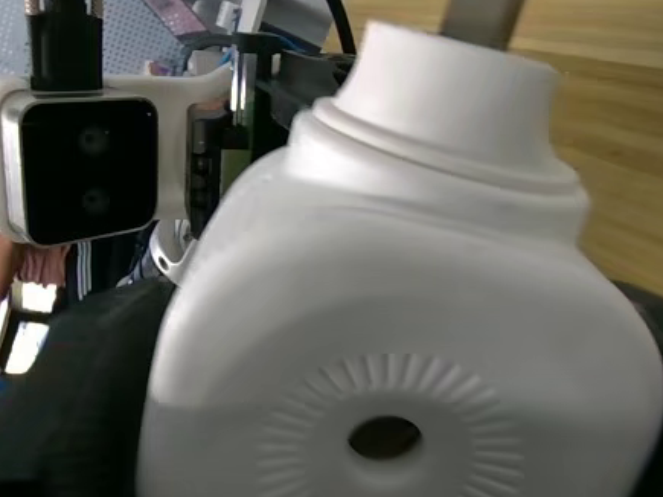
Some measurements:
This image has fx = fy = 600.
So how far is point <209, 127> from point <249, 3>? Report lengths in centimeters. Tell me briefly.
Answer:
Point <209, 127> and point <249, 3> sit about 99.7 centimeters from each other.
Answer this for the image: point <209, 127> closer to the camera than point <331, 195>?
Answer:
no
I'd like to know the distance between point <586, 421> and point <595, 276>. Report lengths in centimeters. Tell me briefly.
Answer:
distance from point <586, 421> to point <595, 276> is roughly 1.7 centimeters
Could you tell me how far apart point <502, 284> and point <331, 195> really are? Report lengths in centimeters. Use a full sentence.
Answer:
The real-world distance between point <502, 284> and point <331, 195> is approximately 2.1 centimeters.
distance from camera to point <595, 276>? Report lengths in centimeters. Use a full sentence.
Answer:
As far as I can tell, point <595, 276> is 7.0 centimeters from the camera.
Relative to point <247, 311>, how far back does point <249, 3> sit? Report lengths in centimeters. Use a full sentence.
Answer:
The camera's distance to point <249, 3> is greater than its distance to point <247, 311> by 100.4 centimeters.
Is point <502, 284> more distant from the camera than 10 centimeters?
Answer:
no
